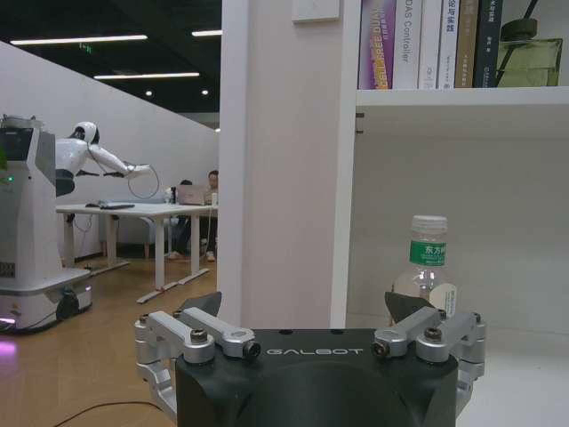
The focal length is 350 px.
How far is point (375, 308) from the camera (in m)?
0.644
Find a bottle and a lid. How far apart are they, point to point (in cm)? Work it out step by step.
Bottle: pixel (425, 280), depth ≈ 40.9 cm
Lid: pixel (428, 224), depth ≈ 41.1 cm
Offset across the image ≈ 6.6 cm
Depth offset = 41.1 − 40.9 = 0.2 cm
Distance = √(offset across the image² + depth offset²) = √(6.6² + 0.2²) = 6.6 cm
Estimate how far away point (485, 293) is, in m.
0.607
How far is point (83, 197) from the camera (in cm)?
384.6
